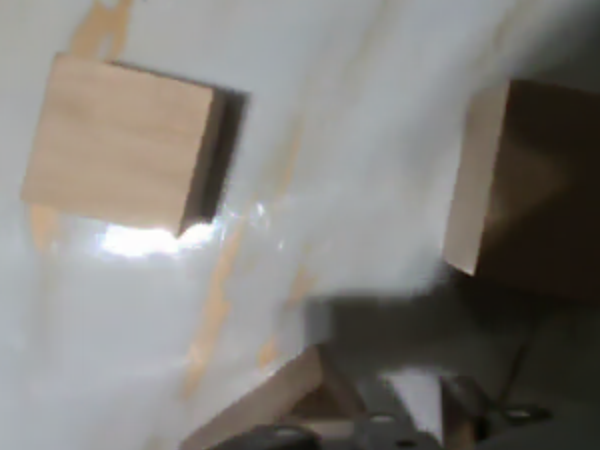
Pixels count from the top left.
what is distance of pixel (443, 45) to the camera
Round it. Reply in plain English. It's roughly 0.32 meters from the lens.
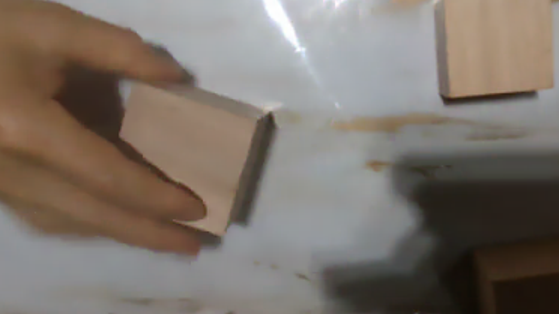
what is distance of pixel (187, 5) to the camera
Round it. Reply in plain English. It's roughly 0.37 meters from the lens.
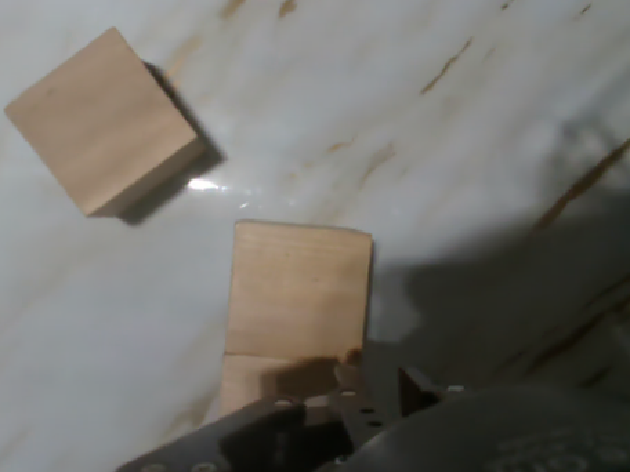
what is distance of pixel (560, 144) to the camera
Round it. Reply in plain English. It's roughly 0.34 meters from the lens.
